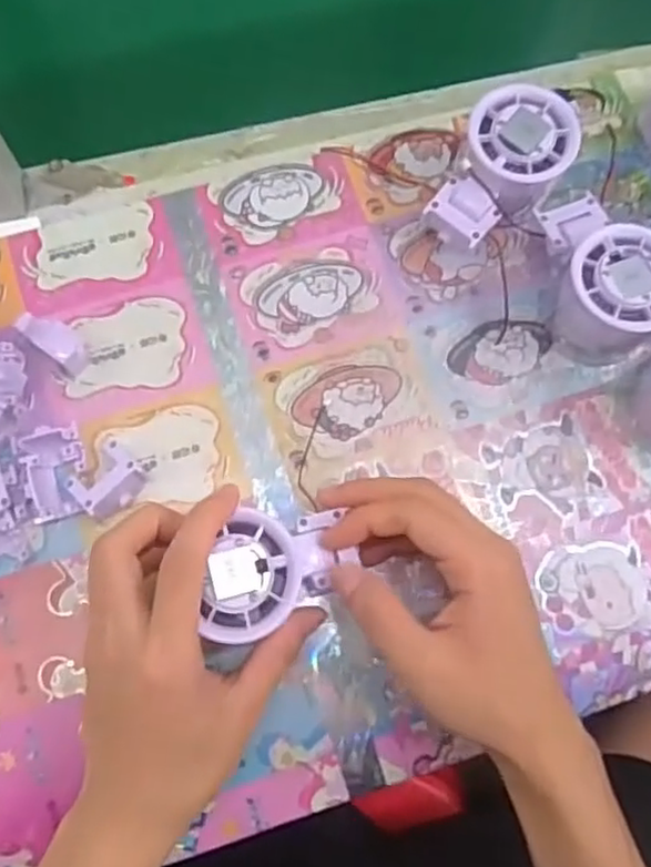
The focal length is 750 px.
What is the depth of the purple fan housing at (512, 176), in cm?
41.9
